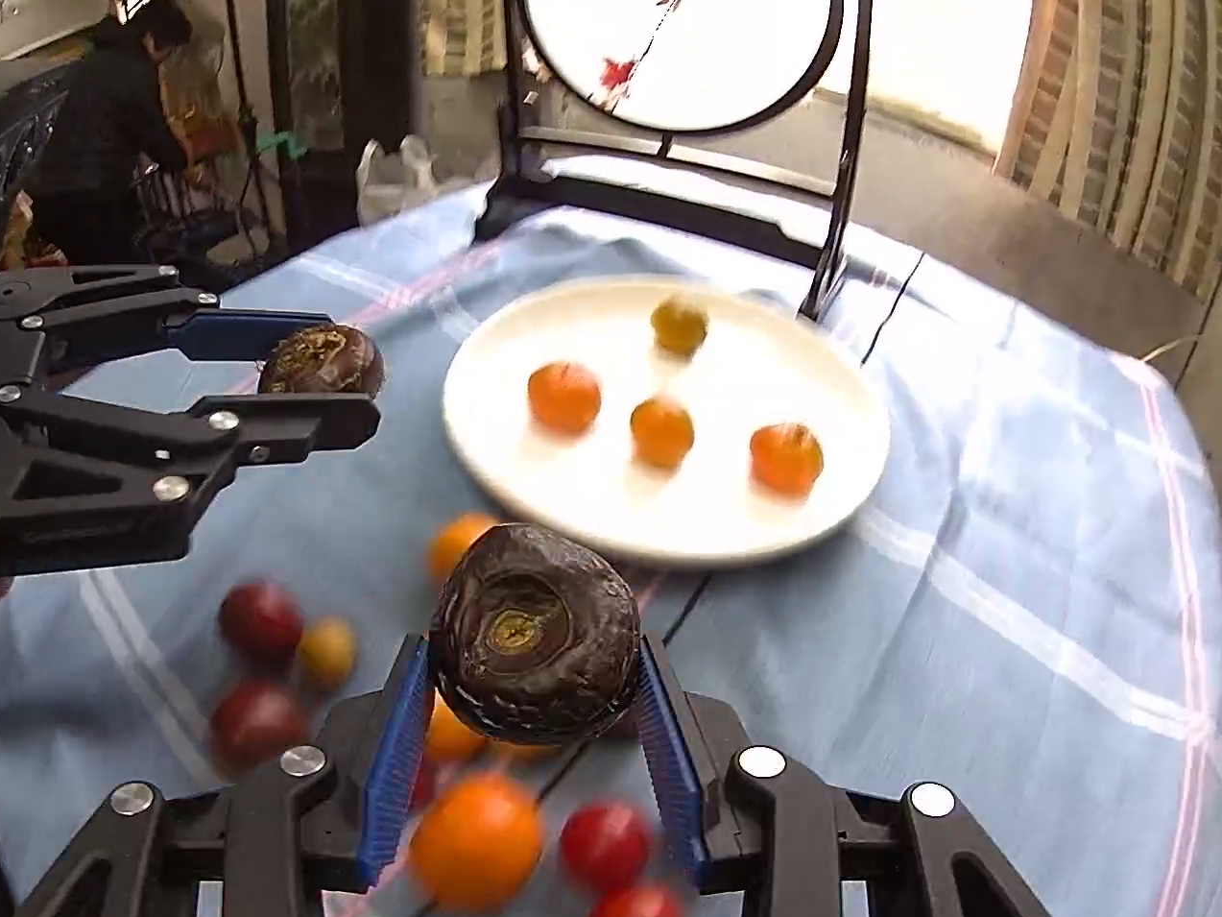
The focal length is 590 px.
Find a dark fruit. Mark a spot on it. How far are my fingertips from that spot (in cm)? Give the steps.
Where the fingertips would meet: at (540, 663), depth ≈ 12.9 cm
Dark fruit: at (533, 637), depth ≈ 11.0 cm
Forward = object depth - fingertip depth = 11.0 - 12.9 = -1.9 cm
Right of the fingertips ≈ -0.2 cm
Down from the fingertips ≈ -1.1 cm
Total distance = sqrt(forward^2 + right^2 + down^2) = sqrt((-1.9)^2 + (-0.2)^2 + (-1.1)^2) = 2.2 cm
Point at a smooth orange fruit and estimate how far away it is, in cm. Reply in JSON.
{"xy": [474, 849], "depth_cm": 15.1}
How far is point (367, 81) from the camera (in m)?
1.279
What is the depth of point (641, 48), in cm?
40.4
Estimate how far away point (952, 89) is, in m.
0.661
